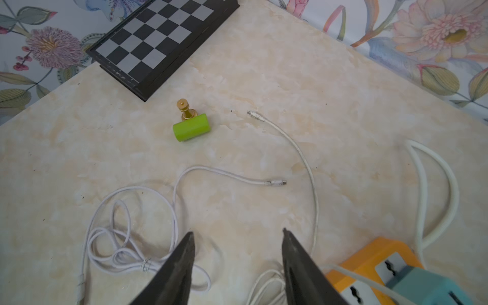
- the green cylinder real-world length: 0.06 meters.
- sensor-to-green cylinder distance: 0.28 meters.
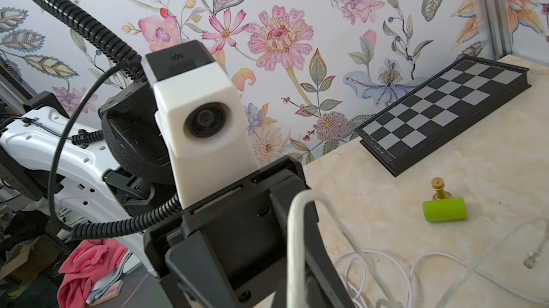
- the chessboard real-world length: 0.32 meters.
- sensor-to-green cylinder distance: 0.44 meters.
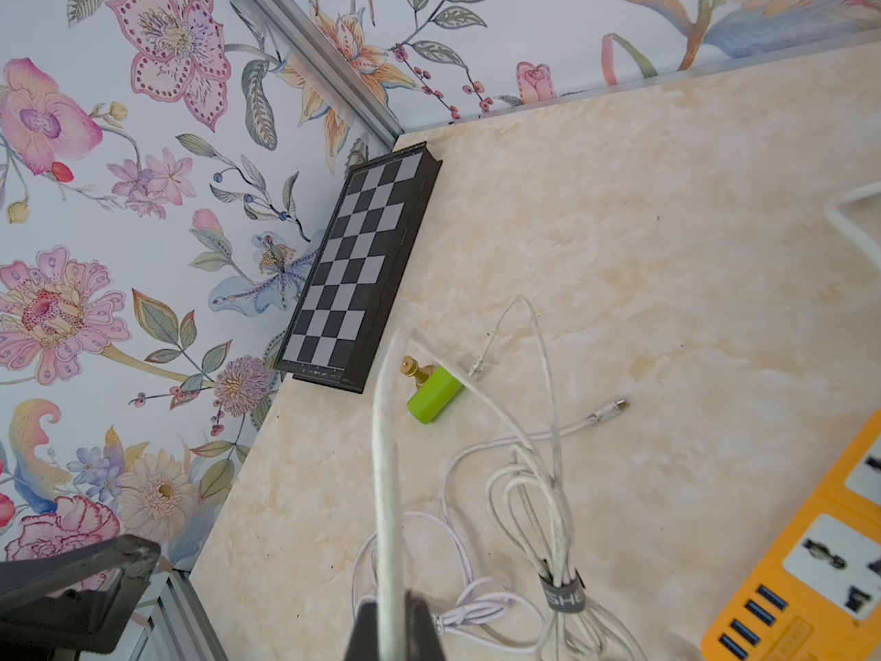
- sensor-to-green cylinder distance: 0.45 meters.
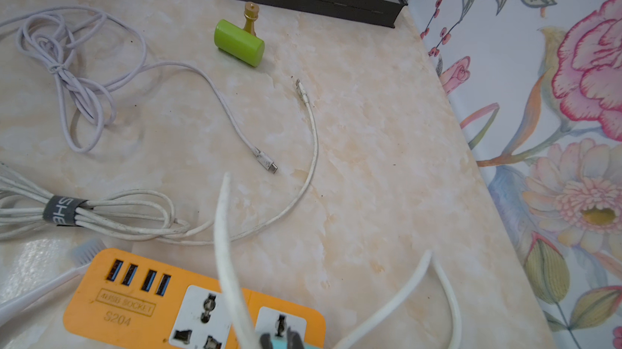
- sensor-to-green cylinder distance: 0.30 meters.
